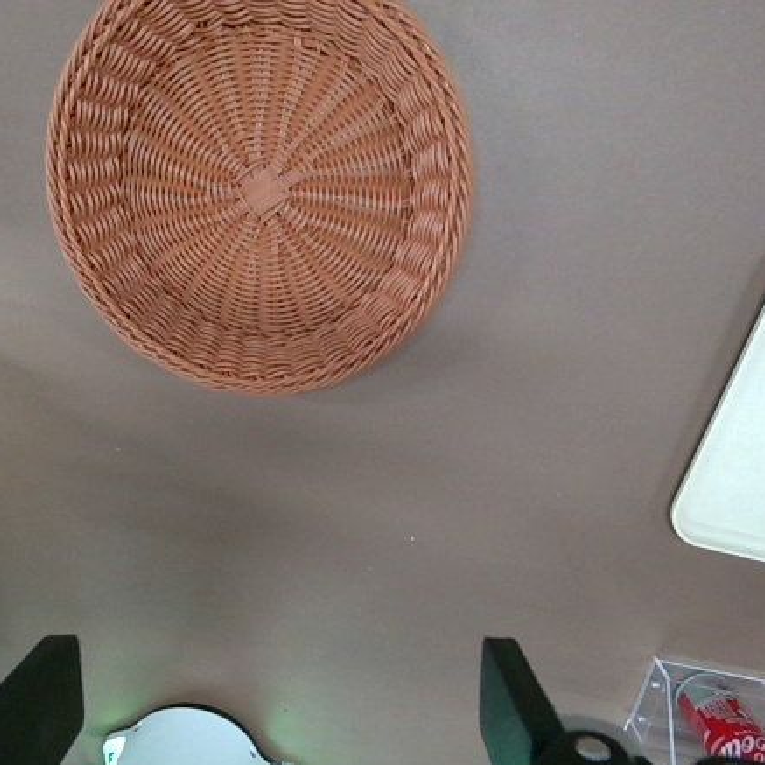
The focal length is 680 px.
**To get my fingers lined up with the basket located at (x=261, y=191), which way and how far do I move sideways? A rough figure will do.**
To be in line with the basket located at (x=261, y=191), the fingertips should slide 42 mm to the left.

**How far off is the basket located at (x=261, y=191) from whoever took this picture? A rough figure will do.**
The z-distance from the camera to the basket located at (x=261, y=191) is 506 mm.

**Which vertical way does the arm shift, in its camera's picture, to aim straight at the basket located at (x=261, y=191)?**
To be aimed dead at the basket located at (x=261, y=191), I should move in my camera view up.

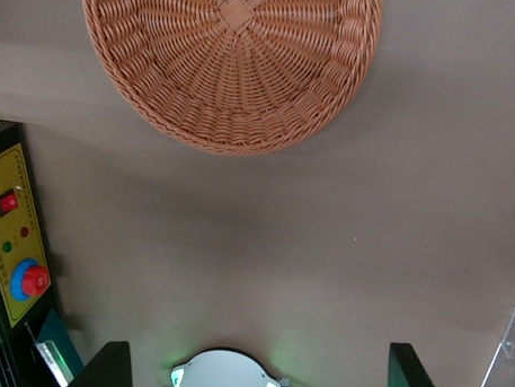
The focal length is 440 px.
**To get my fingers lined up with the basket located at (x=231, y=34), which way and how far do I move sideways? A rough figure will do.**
To be in line with the basket located at (x=231, y=34), the fingertips should slide 56 mm to the left.

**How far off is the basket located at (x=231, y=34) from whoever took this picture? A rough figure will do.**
The z-distance from the camera to the basket located at (x=231, y=34) is 477 mm.

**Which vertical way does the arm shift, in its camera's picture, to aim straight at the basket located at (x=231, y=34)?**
To be aimed dead at the basket located at (x=231, y=34), I should move in my camera view up.

